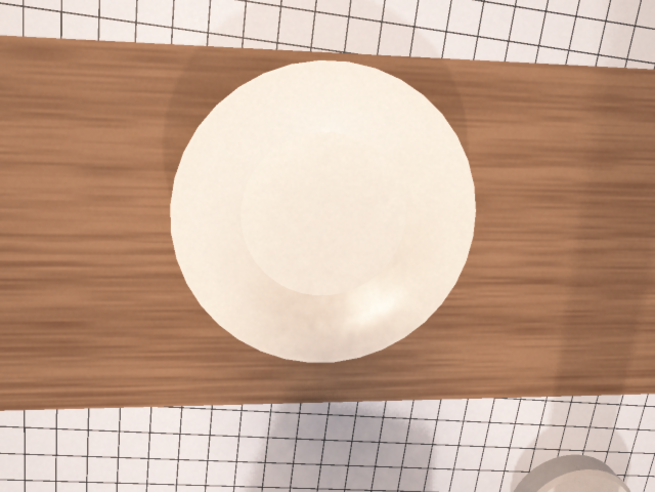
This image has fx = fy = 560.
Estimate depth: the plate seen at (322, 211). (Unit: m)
0.339

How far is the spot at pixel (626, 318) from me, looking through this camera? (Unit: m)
0.386

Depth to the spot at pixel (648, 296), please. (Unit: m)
0.384

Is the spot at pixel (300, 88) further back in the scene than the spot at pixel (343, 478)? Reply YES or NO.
NO.

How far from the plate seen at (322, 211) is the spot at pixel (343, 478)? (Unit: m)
0.190

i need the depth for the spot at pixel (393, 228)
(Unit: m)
0.346

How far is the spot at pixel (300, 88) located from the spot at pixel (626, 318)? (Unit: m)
0.270

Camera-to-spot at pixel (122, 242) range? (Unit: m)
0.333

